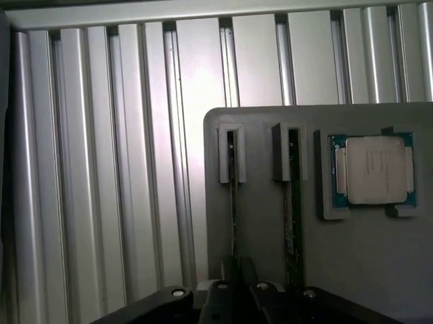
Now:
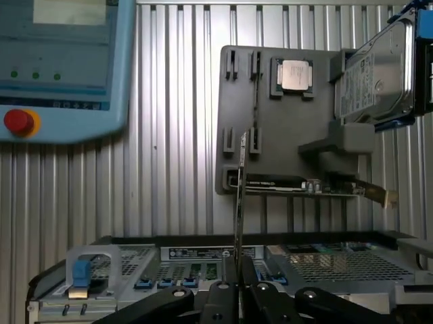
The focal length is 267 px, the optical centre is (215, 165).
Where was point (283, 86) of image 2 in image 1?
[351, 198]
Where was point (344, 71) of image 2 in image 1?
out of view
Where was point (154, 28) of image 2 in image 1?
[60, 78]
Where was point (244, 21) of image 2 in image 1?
[251, 49]
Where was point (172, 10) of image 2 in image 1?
[96, 37]
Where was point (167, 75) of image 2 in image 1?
[93, 178]
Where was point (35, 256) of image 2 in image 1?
out of view
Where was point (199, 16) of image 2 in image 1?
[153, 44]
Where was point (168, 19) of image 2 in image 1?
[89, 55]
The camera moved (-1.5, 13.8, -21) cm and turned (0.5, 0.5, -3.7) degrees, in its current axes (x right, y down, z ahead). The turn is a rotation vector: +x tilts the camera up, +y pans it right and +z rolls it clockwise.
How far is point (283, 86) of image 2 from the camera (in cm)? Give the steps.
In image 1: (351, 198)
Lens distortion: small
Corrected for the turn = (351, 198) rotated by (-0.5, -0.5, 3.7) degrees = (346, 209)
Shift in y = 209 - 86 = 123 px
Pixels from centre = 209 - 165 = 44 px
Depth = (focal length × move down - pixels from centre × move ahead) / shift = (267 × 13.8 - 44 × (-21)) / 123 = (3684.6 - (-924)) / 123 = 4608.6 / 123 = 37.5 cm
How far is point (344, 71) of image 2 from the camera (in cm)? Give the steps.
In image 1: out of view, so can't triangulate
Estimated depth ≈ 35.2 cm
